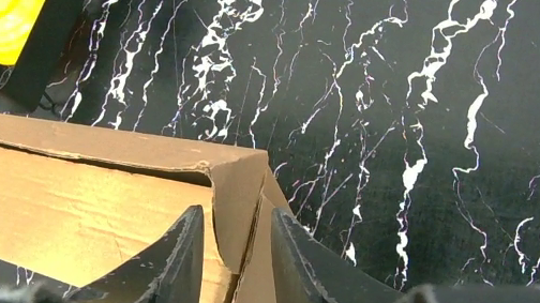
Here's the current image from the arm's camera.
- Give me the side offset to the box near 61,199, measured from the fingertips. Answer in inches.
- Left: 3.6 in
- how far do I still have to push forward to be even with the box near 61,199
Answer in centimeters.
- Approx. 4.4 cm
